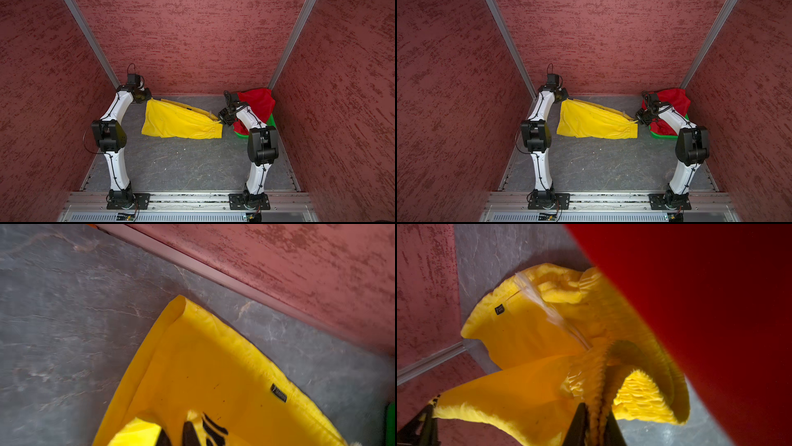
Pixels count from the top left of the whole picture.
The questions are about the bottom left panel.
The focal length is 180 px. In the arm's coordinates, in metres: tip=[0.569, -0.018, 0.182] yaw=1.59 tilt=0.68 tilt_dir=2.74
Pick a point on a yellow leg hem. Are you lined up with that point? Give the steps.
Yellow leg hem: at (227, 371)
Going straight down, the gripper lands at: (139, 388)
Gap right in the picture ≈ 0.136 m
Gap up in the picture ≈ 0.017 m
Picture right, in the arm's axes = (cos(yaw), sin(yaw)) = (cos(1.59), sin(1.59)) = (-0.019, 1.000)
Picture up, in the arm's axes = (-sin(yaw), cos(yaw)) = (-1.000, -0.019)
Move = gap right · picture right + gap up · picture up = 0.136 · (-0.019, 1.000) + 0.017 · (-1.000, -0.019) = (-0.020, 0.136) m
Target = tip + move = (0.569, -0.018) + (-0.020, 0.136) = (0.549, 0.118) m
Length of the move = √((-0.020)² + 0.136²) = 0.137 m
Lined up (within 0.02 m)? 0.137 ≥ 0.02, so no
